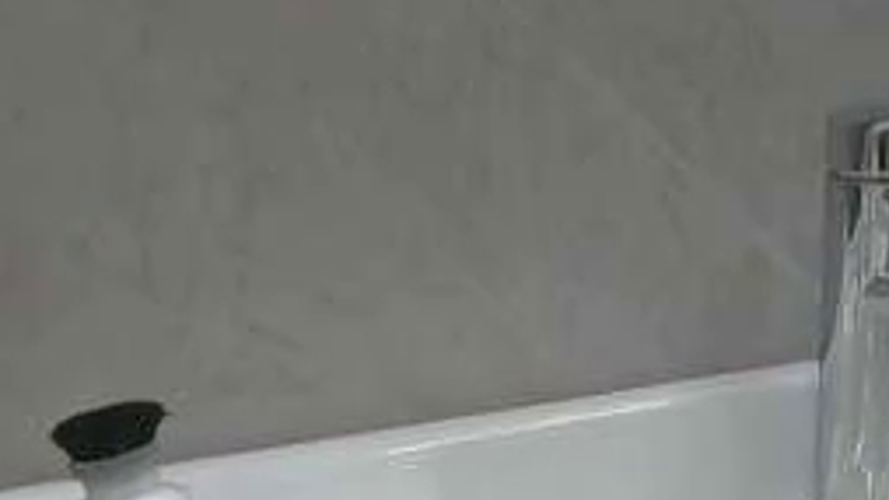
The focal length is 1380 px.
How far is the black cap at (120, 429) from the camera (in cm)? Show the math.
Physical span ≈ 3.0 cm
Edge pixels: (56, 445), (162, 419)
Span in pixels = √((162 - 56)² + (445 - 419)²) = 109 px
Depth = focal length × physical span / span in pixels = 1380 × 3.0 / 109 = 38.0 cm
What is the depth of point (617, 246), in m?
0.621
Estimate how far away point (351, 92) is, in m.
0.581
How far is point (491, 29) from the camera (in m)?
0.585
